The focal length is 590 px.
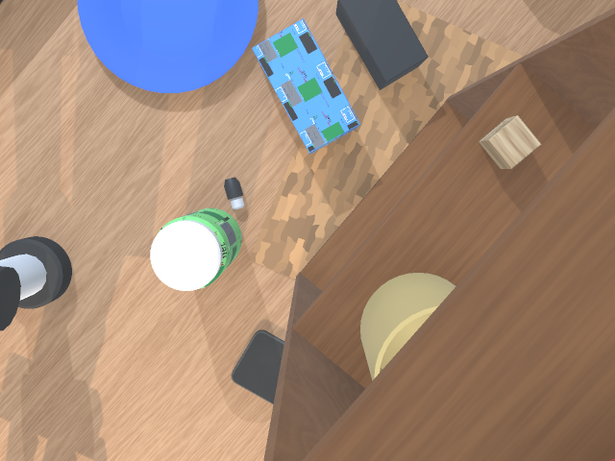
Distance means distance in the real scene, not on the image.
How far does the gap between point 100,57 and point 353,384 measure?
1.578ft

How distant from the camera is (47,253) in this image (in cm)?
69.9

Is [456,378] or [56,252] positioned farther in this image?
[56,252]

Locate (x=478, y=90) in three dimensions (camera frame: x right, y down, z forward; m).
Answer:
(0.167, -0.137, 0.580)

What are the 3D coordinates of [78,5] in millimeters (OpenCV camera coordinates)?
(-264, -259, 683)

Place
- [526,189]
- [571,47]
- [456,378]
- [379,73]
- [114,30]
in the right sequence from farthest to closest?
[114,30], [379,73], [526,189], [571,47], [456,378]

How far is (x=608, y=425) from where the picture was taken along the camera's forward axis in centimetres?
21.5

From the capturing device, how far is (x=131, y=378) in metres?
0.750

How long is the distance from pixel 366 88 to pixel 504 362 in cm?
53.9

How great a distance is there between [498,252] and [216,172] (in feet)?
1.797

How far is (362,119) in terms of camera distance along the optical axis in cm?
71.0

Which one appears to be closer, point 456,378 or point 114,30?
point 456,378

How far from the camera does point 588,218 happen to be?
208 mm

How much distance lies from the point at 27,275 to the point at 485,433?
580mm

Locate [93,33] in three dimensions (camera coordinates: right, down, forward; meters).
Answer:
(-0.248, -0.229, 0.688)

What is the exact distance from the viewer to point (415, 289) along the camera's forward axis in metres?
0.409

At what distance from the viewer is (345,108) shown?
2.094 feet

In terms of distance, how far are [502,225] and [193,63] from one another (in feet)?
1.373

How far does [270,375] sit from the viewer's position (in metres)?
0.738

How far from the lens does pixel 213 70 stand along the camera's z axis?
69.2cm

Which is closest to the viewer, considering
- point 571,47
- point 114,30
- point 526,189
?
point 571,47

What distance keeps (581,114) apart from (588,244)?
0.278 m
